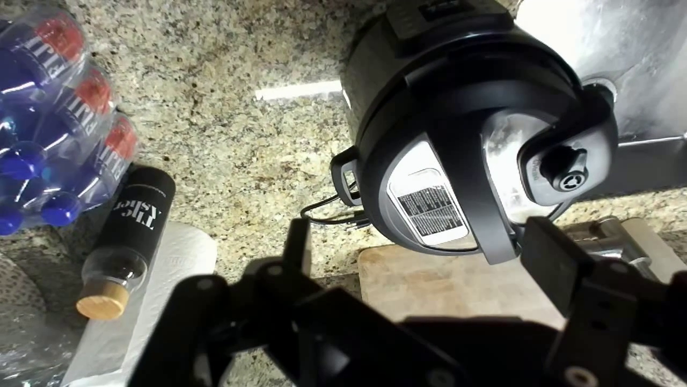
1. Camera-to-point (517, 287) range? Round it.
approx. 26 inches
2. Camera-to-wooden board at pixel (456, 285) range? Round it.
approx. 26 inches
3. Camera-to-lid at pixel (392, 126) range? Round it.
approx. 13 inches
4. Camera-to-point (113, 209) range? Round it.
approx. 21 inches
